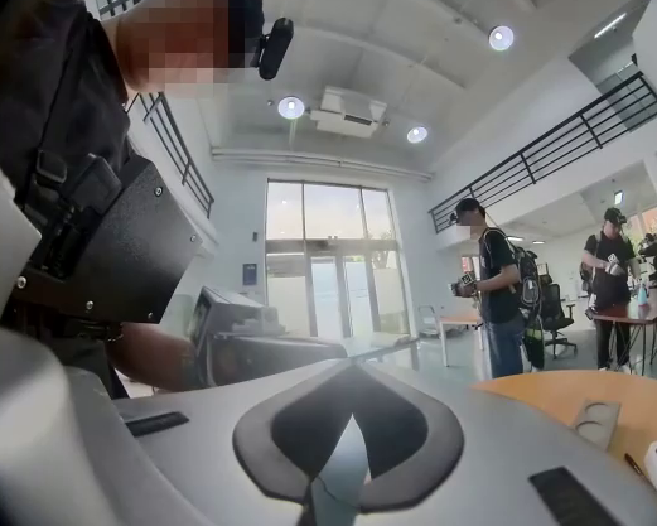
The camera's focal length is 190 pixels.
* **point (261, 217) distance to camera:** 5.76 m.
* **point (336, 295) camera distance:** 6.12 m.
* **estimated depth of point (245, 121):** 5.42 m.
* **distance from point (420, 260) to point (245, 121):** 7.97 m.
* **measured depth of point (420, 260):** 6.62 m.
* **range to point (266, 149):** 5.87 m.
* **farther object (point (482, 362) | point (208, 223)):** Point (208, 223).
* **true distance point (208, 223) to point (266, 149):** 3.35 m.
